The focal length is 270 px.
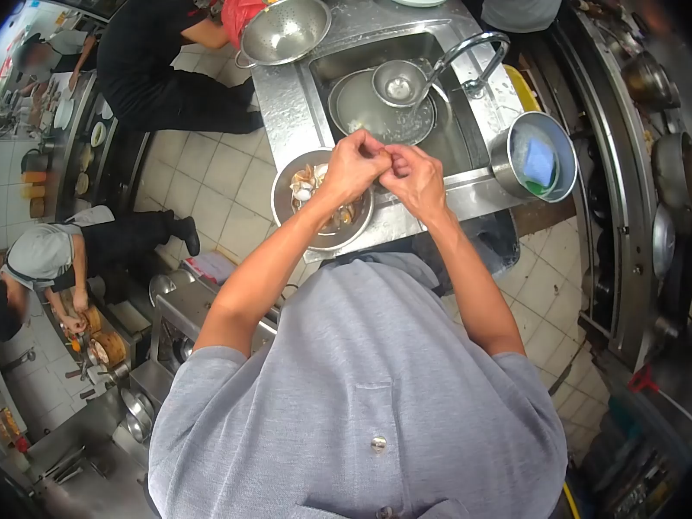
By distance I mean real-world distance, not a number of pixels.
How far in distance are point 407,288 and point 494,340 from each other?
0.16 m

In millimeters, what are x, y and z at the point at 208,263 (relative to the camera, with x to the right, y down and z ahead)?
(-803, 24, 1413)

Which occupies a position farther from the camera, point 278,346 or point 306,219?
point 306,219

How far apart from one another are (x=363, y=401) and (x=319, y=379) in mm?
50

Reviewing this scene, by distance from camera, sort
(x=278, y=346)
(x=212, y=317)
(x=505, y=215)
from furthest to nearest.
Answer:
1. (x=505, y=215)
2. (x=212, y=317)
3. (x=278, y=346)

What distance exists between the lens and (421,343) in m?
0.27

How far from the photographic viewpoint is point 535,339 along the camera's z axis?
1.40 meters

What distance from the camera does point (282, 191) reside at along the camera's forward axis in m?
0.56

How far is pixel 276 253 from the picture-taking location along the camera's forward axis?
14.52 inches

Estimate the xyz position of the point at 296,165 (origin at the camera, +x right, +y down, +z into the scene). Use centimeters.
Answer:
(-10.8, -20.7, 55.1)

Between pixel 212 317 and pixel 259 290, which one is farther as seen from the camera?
pixel 259 290

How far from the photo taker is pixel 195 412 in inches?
7.49

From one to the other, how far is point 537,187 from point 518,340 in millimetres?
394

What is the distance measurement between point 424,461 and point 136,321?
65.51 inches

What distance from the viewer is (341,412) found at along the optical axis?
7.75 inches

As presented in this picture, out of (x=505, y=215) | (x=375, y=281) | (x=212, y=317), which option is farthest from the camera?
(x=505, y=215)

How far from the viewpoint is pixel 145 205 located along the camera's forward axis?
173.6 cm

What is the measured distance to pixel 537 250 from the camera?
1297mm

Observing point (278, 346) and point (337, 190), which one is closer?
point (278, 346)

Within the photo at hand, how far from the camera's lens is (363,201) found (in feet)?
1.82

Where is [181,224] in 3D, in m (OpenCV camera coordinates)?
(-1.141, -0.244, 1.588)

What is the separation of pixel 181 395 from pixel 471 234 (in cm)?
107.0

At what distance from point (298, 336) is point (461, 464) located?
238 mm
